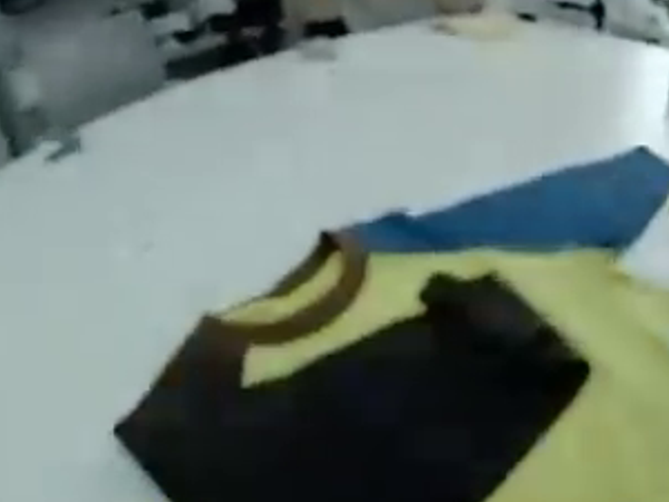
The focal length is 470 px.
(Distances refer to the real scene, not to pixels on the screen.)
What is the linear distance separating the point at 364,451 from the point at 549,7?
2.27 meters

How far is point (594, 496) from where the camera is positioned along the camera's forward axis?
184mm

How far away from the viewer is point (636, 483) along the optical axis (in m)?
0.18

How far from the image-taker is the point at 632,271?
329 millimetres

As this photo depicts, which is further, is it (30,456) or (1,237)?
(1,237)

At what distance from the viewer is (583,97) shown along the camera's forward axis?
2.383ft

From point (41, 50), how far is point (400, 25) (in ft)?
4.14

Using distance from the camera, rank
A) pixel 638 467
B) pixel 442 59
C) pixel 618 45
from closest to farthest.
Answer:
1. pixel 638 467
2. pixel 442 59
3. pixel 618 45

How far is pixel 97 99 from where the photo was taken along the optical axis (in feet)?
5.01

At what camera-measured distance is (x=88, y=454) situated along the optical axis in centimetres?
23.7

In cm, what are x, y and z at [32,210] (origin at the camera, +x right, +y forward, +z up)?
(-40.6, 54.8, 6.8)

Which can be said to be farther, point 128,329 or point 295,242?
point 295,242

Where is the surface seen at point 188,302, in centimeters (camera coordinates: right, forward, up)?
(-11.0, 34.5, -3.7)

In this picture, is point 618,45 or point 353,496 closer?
point 353,496

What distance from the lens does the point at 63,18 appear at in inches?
80.22

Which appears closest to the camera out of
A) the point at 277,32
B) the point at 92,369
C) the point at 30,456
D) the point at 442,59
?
the point at 30,456

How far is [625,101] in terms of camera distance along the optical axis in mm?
725

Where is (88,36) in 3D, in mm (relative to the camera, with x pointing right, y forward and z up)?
(-899, 1463, 826)

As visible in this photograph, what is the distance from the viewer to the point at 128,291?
366 mm

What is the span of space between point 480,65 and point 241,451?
920mm

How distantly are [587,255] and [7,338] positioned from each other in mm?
490

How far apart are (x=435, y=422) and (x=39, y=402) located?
26.4 cm

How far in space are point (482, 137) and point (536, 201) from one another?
17.3 centimetres
